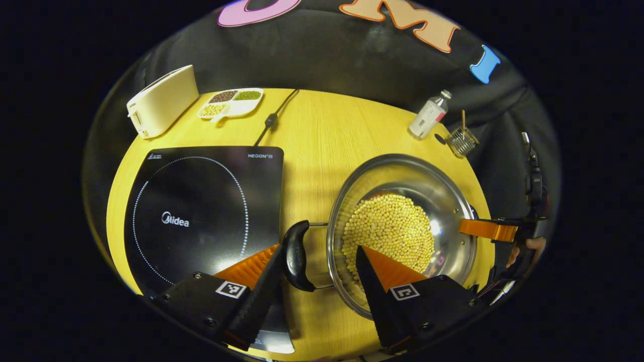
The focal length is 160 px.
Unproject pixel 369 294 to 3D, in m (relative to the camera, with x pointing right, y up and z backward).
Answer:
(0.034, -0.089, -0.083)

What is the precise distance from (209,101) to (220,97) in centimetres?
3.2

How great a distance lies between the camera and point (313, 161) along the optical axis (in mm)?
277

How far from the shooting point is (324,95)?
16.16 inches

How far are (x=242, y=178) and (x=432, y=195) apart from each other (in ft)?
0.968

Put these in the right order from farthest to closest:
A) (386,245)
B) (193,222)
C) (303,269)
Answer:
(386,245) → (193,222) → (303,269)

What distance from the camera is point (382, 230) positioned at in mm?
212

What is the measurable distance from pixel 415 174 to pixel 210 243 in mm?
301

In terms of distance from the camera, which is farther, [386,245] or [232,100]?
[232,100]

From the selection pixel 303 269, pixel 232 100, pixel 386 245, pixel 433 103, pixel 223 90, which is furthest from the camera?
pixel 223 90

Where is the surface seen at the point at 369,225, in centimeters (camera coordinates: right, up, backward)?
(6.7, -6.9, -21.2)

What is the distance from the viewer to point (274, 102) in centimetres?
35.3

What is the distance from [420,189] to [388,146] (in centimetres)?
15.4

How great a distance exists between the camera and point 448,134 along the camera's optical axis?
0.461 meters

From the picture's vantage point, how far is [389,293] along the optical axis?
0.062 m

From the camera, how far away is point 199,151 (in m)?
0.192

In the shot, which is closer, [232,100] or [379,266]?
[379,266]

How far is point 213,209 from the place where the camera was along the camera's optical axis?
0.157 m

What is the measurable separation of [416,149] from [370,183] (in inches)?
9.87

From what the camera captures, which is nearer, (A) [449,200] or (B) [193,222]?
(B) [193,222]

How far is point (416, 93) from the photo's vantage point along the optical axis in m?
0.380

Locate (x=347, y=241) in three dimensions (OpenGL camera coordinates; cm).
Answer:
(3.5, -8.7, -19.7)

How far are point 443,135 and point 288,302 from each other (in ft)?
2.244
